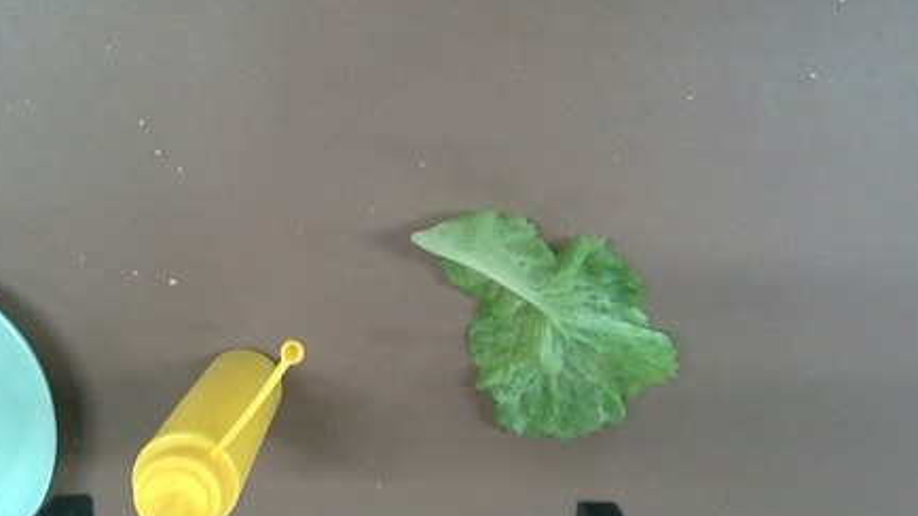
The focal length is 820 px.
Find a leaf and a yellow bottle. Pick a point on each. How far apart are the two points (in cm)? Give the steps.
Leaf: pixel (563, 339), depth ≈ 47.3 cm
Yellow bottle: pixel (191, 470), depth ≈ 34.7 cm
Gap in the image plane ≈ 18.7 cm
Depth gap = 47.3 − 34.7 = 12.6 cm
Distance = √(gap in the image plane² + depth gap²) = √(18.7² + 12.6²) = 22.5 cm
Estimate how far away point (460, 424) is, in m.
0.500
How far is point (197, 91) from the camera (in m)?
0.474
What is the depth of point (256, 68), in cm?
47.3
